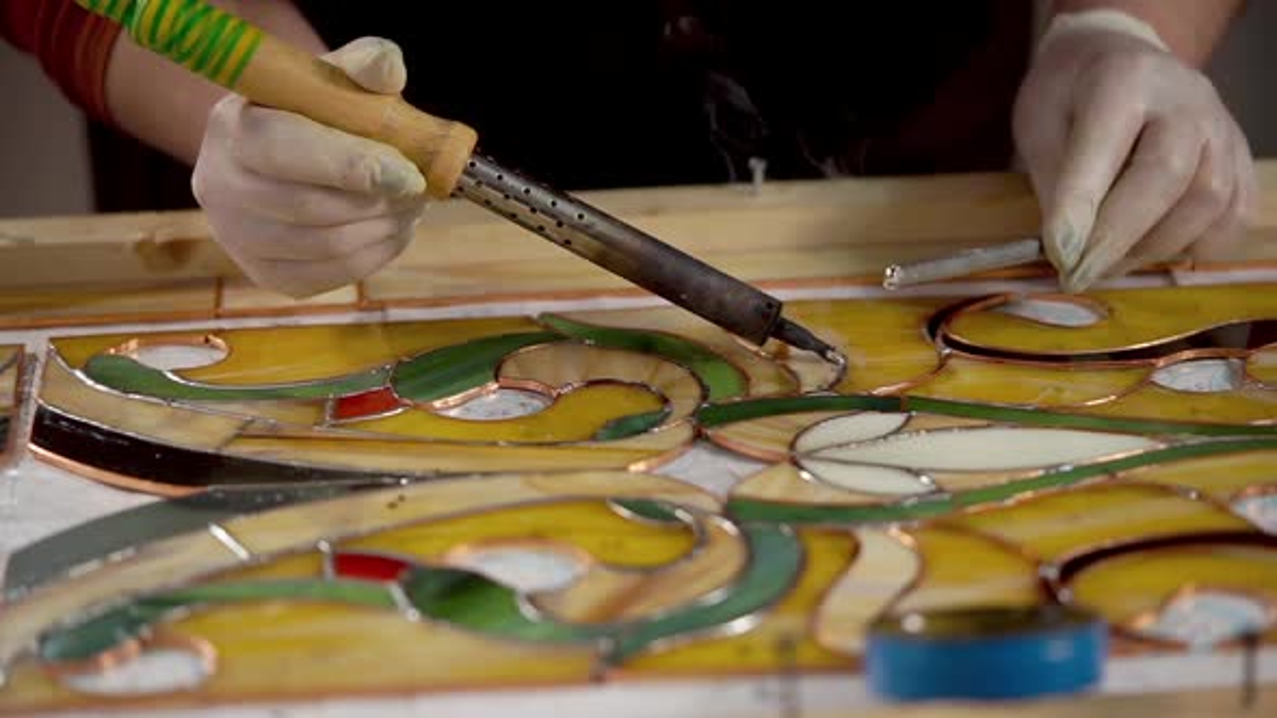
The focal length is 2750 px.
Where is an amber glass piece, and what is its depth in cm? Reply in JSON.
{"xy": [464, 453], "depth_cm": 109.6}
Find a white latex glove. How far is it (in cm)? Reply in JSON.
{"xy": [1128, 152], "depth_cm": 126.2}
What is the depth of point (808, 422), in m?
1.120
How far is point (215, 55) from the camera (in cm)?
110.5
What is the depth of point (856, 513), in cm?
103.2
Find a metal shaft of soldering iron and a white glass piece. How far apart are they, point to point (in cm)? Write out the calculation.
Metal shaft of soldering iron: at (635, 254), depth ≈ 117.3 cm
White glass piece: at (990, 448), depth ≈ 108.5 cm
Difference in the image plane ≈ 16.2 cm
Depth difference = 117.3 - 108.5 = 8.8 cm
Distance = √(difference in the image plane² + depth difference²) = √(16.2² + 8.8²) = 18.4 cm
